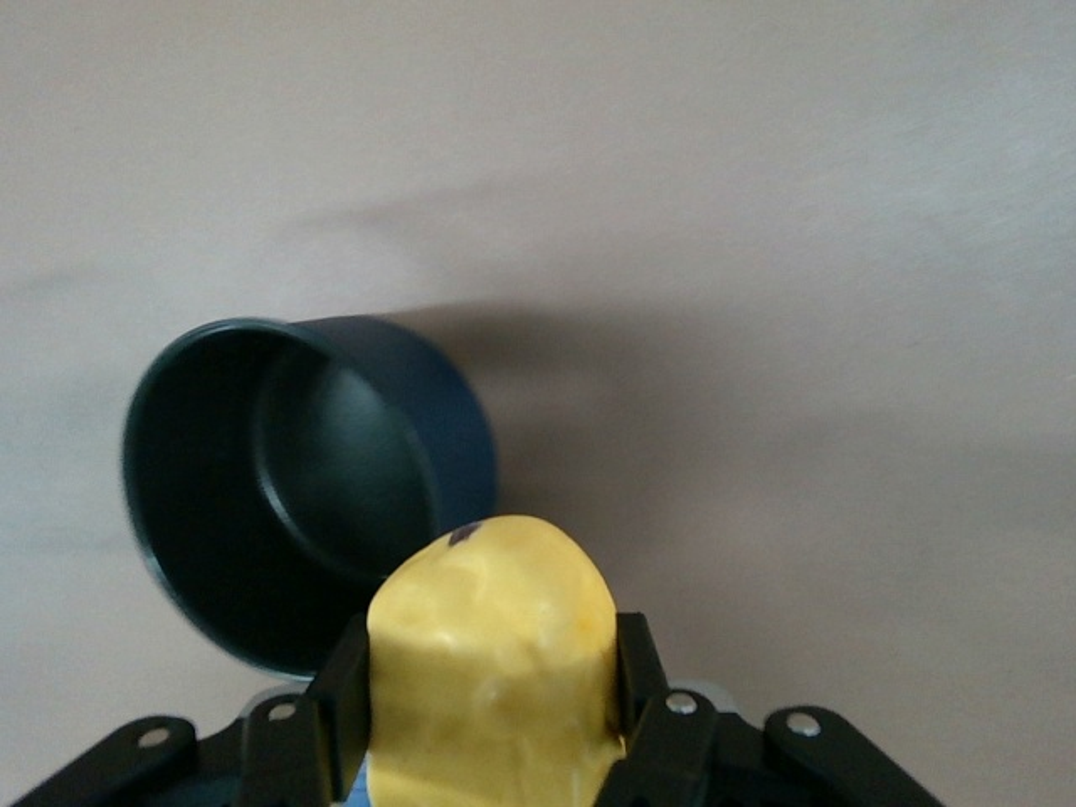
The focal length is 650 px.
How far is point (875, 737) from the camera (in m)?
0.306
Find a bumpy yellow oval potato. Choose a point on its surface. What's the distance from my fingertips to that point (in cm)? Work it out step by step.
Where the fingertips would meet: pixel (499, 643), depth ≈ 16.4 cm
Bumpy yellow oval potato: pixel (495, 626), depth ≈ 13.0 cm
Ahead = object depth − fingertip depth = 13.0 − 16.4 = -3.4 cm
Right of the fingertips ≈ 0.1 cm
Down from the fingertips ≈ -1.6 cm
Straight-line distance = √(ahead² + right² + down²) = √((-3.4)² + 0.1² + (-1.6)²) = 3.8 cm
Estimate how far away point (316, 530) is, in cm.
38.6
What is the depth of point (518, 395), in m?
0.328
